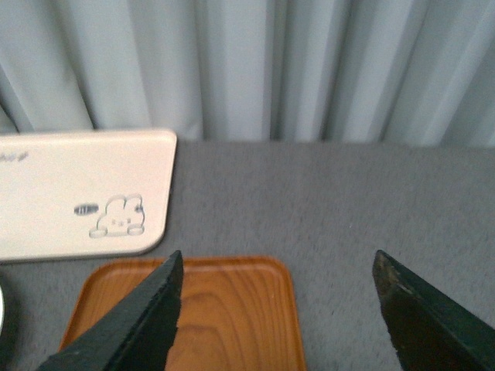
Lining up the fingers on the orange tray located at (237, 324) means moving them 18 millimeters to the left and 197 millimeters down.
The orange tray appears at a camera distance of 302 millimeters.
